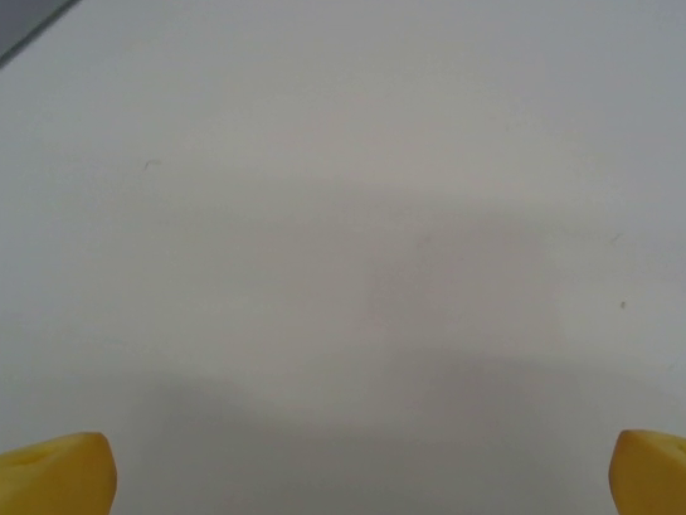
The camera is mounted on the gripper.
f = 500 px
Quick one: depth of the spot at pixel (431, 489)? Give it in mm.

About 129 millimetres

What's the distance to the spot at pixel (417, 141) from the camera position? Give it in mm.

About 217 millimetres

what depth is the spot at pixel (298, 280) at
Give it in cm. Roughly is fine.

About 17 centimetres

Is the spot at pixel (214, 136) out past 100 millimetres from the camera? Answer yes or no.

Yes

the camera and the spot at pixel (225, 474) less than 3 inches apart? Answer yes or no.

No

